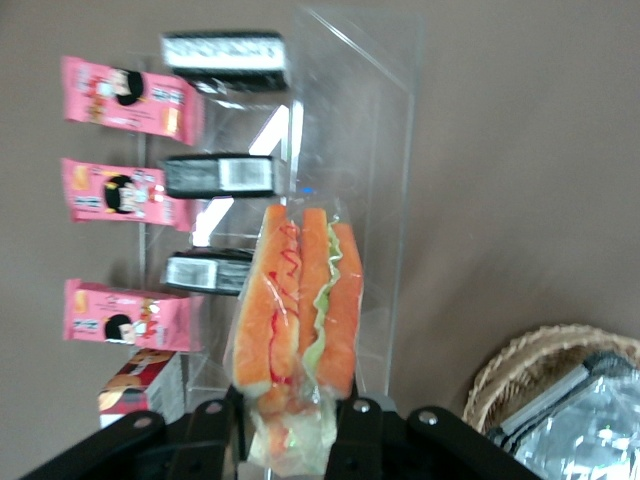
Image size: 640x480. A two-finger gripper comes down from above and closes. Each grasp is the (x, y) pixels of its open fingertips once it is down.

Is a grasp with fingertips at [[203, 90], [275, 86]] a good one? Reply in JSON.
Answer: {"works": false, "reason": "too_narrow"}

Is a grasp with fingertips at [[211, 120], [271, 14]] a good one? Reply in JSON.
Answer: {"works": true}

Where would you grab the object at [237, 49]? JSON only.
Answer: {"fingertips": [[233, 22], [235, 112]]}

